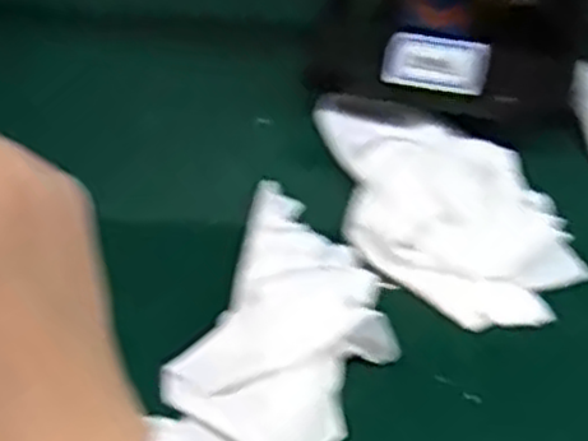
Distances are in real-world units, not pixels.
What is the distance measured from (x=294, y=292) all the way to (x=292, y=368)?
40mm

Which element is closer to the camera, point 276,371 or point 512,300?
point 276,371

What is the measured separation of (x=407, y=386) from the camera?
464mm

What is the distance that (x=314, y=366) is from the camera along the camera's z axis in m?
0.443

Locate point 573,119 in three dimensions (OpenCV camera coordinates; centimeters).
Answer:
(17.4, -6.4, 60.3)

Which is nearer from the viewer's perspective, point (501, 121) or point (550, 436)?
point (550, 436)

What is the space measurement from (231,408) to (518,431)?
140 mm

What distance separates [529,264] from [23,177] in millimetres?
367

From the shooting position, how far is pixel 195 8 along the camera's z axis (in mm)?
746

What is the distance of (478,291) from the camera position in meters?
0.498

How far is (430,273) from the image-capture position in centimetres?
50.6

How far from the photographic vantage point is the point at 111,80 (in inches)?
29.74

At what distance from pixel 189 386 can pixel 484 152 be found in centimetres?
24.6

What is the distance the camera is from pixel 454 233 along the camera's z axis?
1.657ft

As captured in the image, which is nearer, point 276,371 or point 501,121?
point 276,371

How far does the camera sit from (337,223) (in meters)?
0.540

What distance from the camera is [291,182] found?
0.556 meters

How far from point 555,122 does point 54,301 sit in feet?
1.517

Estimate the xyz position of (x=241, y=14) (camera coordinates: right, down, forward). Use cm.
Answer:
(-4.2, -16.4, 72.7)

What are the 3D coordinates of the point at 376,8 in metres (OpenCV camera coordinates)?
(0.053, -0.138, 0.606)

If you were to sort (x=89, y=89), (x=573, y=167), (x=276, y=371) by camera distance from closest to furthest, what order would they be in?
(x=276, y=371) → (x=573, y=167) → (x=89, y=89)

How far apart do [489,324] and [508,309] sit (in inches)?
0.52

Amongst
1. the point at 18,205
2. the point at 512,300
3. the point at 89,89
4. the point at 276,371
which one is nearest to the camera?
the point at 18,205
